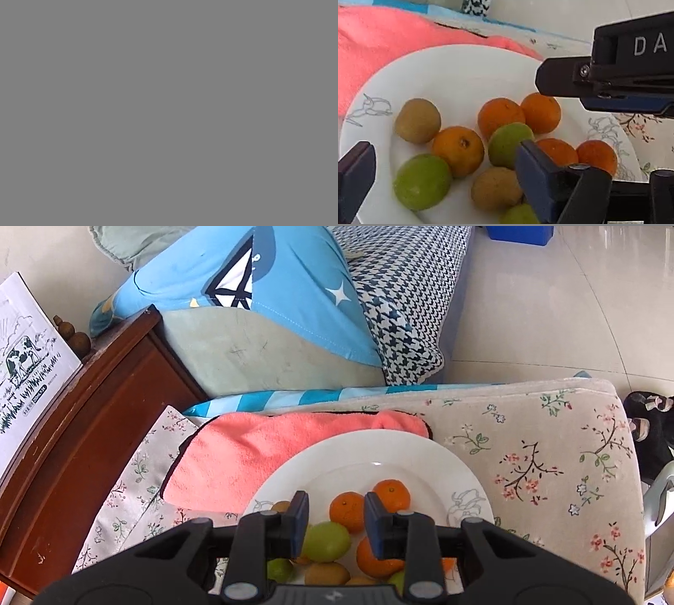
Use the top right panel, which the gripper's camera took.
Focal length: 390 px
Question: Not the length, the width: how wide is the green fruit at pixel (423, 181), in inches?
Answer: 1.3 inches

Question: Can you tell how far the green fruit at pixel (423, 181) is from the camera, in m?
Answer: 0.203 metres

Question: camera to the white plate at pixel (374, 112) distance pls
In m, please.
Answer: 0.251 metres

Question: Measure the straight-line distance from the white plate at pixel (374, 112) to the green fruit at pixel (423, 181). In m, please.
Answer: 0.066 metres

